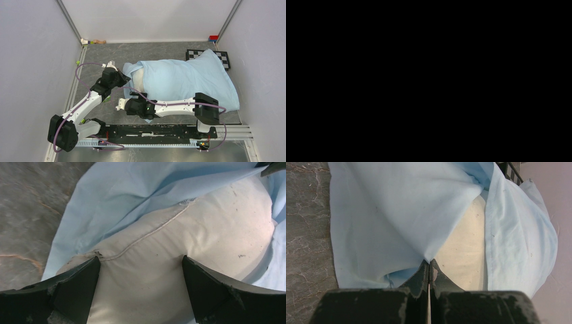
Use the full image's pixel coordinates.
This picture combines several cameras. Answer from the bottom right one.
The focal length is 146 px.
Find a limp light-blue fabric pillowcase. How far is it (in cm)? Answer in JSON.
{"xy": [387, 213], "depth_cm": 16.6}
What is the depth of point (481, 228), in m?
0.20
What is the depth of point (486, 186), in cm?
21.7
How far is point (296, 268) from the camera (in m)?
0.19
